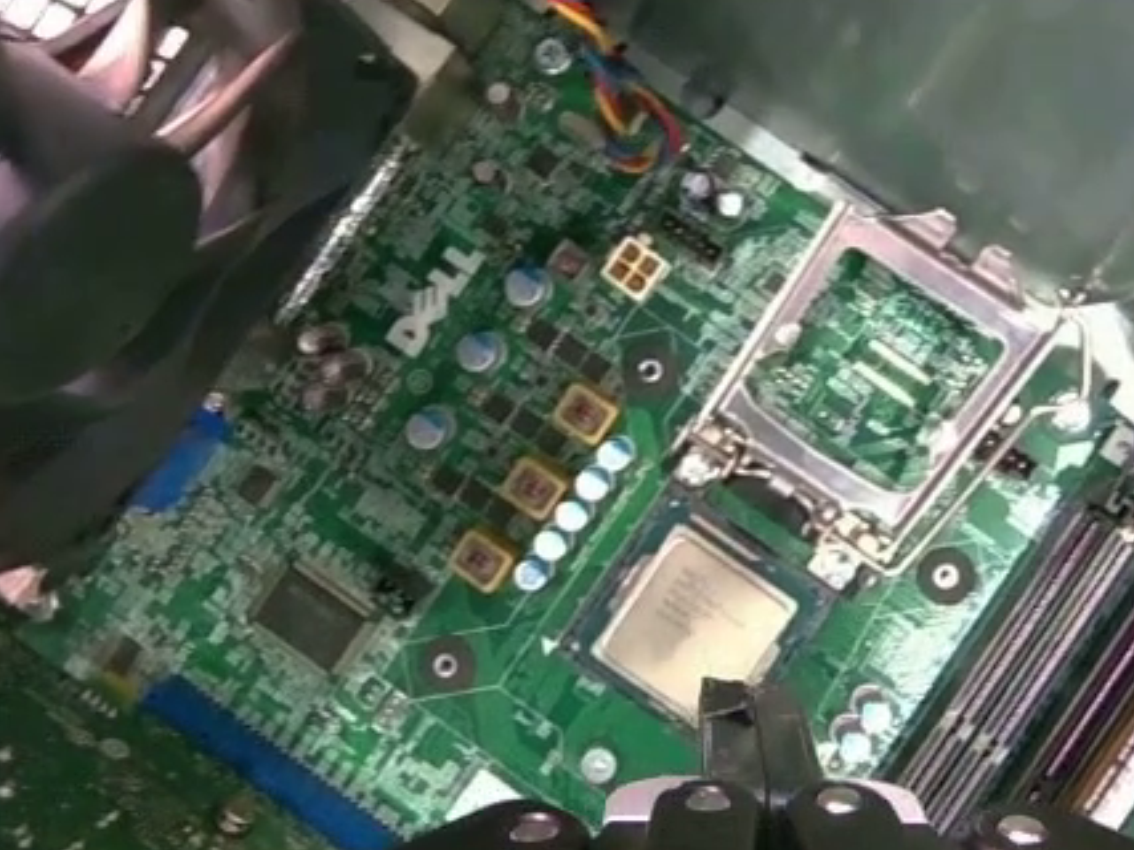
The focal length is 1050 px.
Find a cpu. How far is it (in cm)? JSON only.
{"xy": [697, 614], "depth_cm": 21.5}
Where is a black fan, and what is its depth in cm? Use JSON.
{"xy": [1, 195], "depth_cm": 11.0}
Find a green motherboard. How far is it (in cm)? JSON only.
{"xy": [412, 463], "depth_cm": 22.2}
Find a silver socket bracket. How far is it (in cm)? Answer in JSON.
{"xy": [864, 359], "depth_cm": 22.2}
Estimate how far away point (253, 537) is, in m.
0.222
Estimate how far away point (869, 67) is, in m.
0.158
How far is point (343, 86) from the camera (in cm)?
15.8
